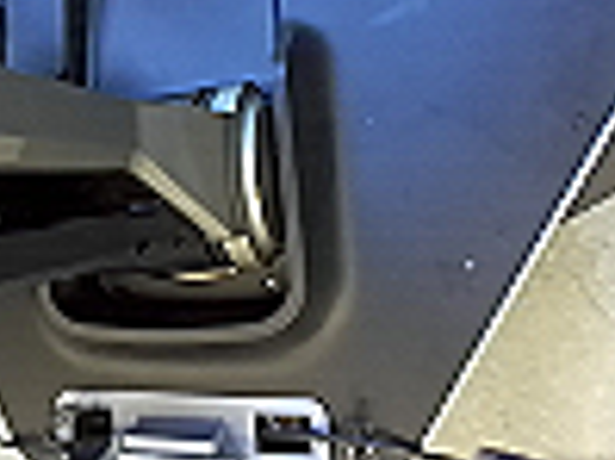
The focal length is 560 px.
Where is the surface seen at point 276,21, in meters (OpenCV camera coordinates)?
(-0.022, -0.150, 0.397)

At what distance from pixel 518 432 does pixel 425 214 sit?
1.321 feet

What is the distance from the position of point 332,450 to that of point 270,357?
0.071 m

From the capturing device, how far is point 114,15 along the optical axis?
1.546 ft

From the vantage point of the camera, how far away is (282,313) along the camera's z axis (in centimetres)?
36.1

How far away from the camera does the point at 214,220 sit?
298mm

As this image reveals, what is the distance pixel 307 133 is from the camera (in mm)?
386

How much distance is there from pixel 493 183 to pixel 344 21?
146 mm

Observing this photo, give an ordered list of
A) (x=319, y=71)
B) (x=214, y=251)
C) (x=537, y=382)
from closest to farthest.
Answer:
(x=214, y=251) < (x=319, y=71) < (x=537, y=382)

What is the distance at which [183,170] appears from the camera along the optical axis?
27.7cm

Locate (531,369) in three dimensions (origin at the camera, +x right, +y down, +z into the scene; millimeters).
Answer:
(239, 152, 661)

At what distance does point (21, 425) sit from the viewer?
1.508 feet

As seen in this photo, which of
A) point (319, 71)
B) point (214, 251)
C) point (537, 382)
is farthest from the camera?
point (537, 382)

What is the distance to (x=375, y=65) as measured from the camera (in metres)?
0.382

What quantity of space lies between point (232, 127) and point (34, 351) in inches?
11.23

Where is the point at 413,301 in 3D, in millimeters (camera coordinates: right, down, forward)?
(66, 45, 374)

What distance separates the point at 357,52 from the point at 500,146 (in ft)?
0.360

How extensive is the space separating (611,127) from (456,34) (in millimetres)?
107

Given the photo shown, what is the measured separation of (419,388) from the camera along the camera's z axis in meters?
0.374

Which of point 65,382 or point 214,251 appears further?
point 65,382

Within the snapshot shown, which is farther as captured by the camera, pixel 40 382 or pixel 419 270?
pixel 40 382

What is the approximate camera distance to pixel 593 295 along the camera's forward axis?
65.0cm

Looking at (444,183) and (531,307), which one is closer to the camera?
(444,183)
